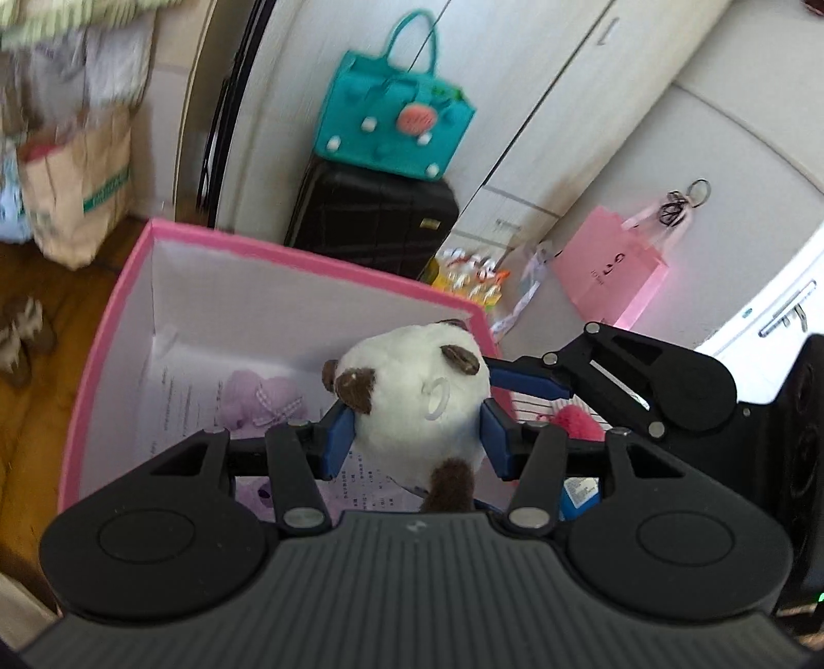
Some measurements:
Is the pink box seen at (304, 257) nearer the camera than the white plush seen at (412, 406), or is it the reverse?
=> Pretty sure it's the white plush.
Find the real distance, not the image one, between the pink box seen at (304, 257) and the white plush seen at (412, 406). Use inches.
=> I'd say 4.2 inches.
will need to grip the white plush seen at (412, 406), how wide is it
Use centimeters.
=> roughly 5.6 centimeters
